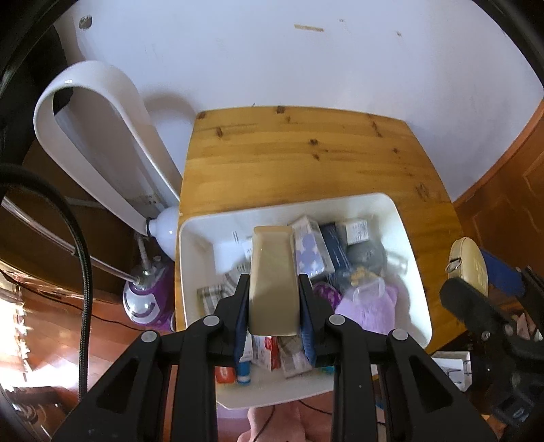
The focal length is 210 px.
Operator: Depth of the tan box at (272, 282) from the viewer, in cm? Answer in a sentence.
Robot: The camera is 10 cm from the tan box at (272, 282).
Operator: I need to know if the white bin at (413, 272) is closer than 10 cm to the camera. Write 1 for yes and 0 for no.
Robot: 0
Operator: How far does the bare desk at (306, 160) lie from the point of view of this shot, in cm? Tell me briefly.
Robot: Depth: 41 cm.
Operator: Tell me how far into the scene pixel (390, 296) sits, measured from the camera. (Unit: cm) Answer in a sentence.
Robot: Pixel (390, 296) sits about 24 cm away.
Operator: Checking: how far is pixel (391, 266) from my camera right now, in cm? Answer in a sentence.
Robot: The depth is 29 cm.
